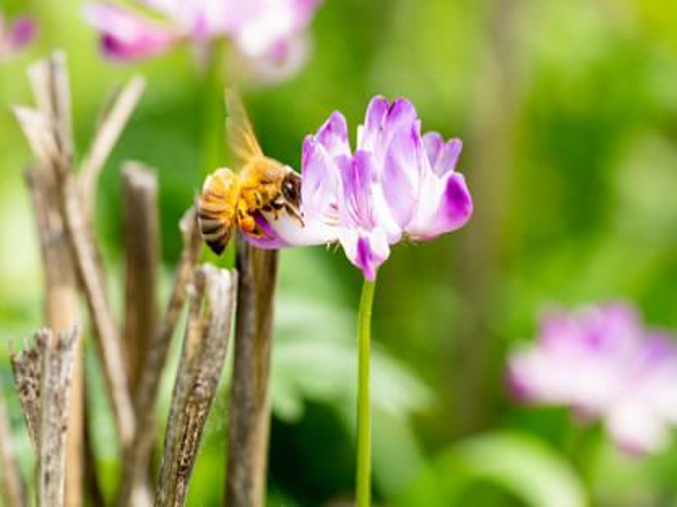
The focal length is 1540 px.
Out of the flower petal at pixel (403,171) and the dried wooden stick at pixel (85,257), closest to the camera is the flower petal.
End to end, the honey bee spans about 0.5 in.
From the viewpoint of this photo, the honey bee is 5.1 in away.
